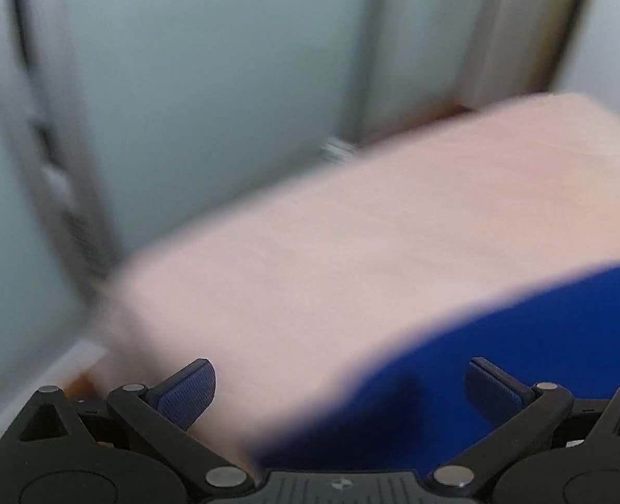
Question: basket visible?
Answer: no

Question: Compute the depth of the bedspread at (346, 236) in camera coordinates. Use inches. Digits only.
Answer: 9.7

